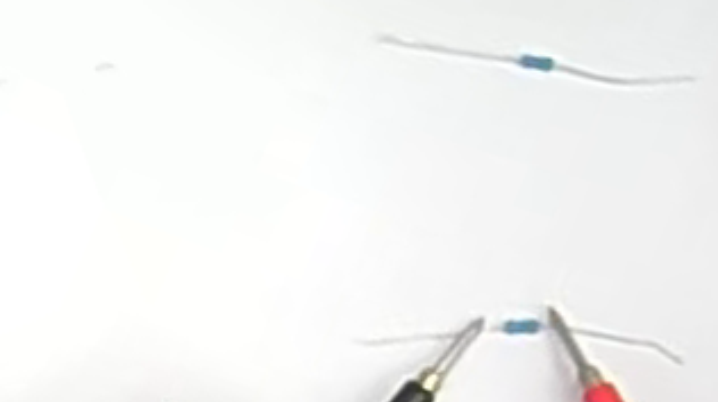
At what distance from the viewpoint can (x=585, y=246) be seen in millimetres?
300

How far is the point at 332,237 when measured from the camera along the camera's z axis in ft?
0.989

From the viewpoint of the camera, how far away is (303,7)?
1.033 feet

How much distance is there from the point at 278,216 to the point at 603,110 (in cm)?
6.2

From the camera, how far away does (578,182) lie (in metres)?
0.305

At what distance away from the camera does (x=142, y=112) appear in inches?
12.03

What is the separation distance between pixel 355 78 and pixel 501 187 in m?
0.033

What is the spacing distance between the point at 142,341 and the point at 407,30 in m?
0.076

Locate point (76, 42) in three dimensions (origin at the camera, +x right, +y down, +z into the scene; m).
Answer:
(-0.052, -0.029, 0.311)

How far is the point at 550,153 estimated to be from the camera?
30.7 cm

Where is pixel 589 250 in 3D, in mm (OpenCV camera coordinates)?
(41, 9, 300)

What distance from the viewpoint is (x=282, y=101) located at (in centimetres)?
30.9

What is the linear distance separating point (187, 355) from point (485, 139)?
67 millimetres

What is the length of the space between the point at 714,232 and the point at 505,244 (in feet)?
0.121

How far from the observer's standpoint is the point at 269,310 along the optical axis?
0.974 ft

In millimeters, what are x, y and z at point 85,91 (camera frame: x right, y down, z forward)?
(-50, -20, 308)

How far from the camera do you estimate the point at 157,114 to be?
1.003 ft

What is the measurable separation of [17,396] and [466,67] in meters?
0.101
